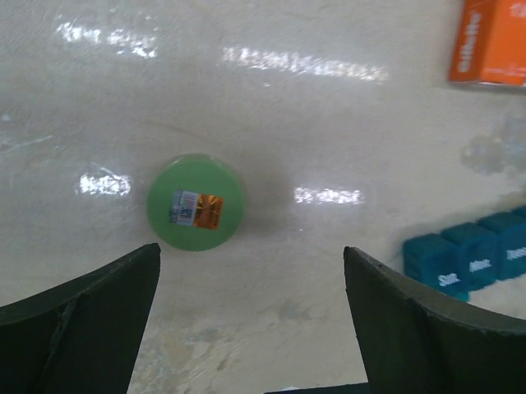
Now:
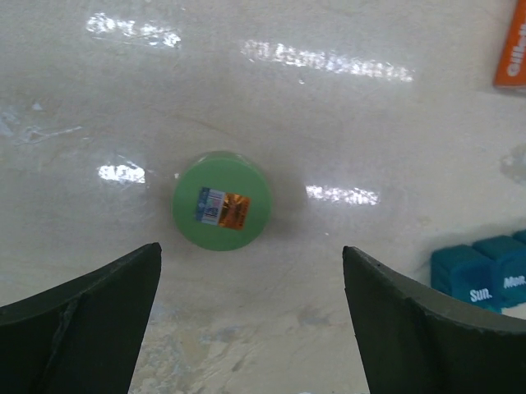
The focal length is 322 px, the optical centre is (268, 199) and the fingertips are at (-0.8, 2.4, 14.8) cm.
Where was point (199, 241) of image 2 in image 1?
[175, 243]
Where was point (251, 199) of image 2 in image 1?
[225, 199]
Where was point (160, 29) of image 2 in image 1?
[126, 38]
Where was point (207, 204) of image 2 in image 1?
[181, 206]
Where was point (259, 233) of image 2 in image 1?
[233, 232]
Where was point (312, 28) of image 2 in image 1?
[275, 32]
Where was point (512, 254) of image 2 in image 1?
[477, 239]
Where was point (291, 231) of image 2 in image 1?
[266, 229]
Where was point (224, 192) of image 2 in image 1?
[197, 193]
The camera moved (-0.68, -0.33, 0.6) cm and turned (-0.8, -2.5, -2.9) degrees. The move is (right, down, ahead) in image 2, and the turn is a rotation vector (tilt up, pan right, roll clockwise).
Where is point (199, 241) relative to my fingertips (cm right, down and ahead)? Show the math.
In image 1: (175, 243)
Lens distortion: small
Without the rotation = (175, 243) rotated by (0.8, 2.5, 2.9) degrees = (188, 234)
Shift in x = 188 - 199 = -11 px
Pixels from centre = 188 - 268 = -80 px
Depth = (focal length * move right - pixels from centre * move ahead) / shift = (322 * (-0.68) - (-80) * 0.6) / (-11) = (-218.96 - (-48)) / (-11) = -170.96 / (-11) = 15.5 cm
Right of the camera = (x - centre x) * depth / focal length = (199 - 268) * 15.5 / 322 = -3.3 cm
Down from the camera = (y - centre y) * depth / focal length = (241 - 199) * 15.5 / 322 = 2.0 cm
From the fingertips = (right, down, depth) - fingertips = (-3.3, 2.0, 15.5) - (-0.8, 2.4, 14.8) = (-2.5, -0.4, 0.7) cm
Is that point where the fingertips would close? maybe
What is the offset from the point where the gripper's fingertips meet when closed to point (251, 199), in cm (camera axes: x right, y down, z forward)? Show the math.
In image 1: (225, 199)
Lens distortion: small
Without the rotation = (225, 199) rotated by (0.8, 2.5, 2.9) degrees = (239, 193)
Shift in x = 239 - 251 = -12 px
Pixels from centre = 239 - 268 = -29 px
Depth = (focal length * move right - pixels from centre * move ahead) / shift = (322 * (-0.68) - (-29) * 0.6) / (-12) = (-218.96 - (-17.4)) / (-12) = -201.56 / (-12) = 16.8 cm
Right of the camera = (x - centre x) * depth / focal length = (251 - 268) * 16.8 / 322 = -0.9 cm
Down from the camera = (y - centre y) * depth / focal length = (199 - 199) * 16.8 / 322 = 0.0 cm
From the fingertips = (right, down, depth) - fingertips = (-0.9, 0.0, 16.8) - (-0.8, 2.4, 14.8) = (-0.1, -2.4, 2.0) cm
Is that point where the fingertips would close? no
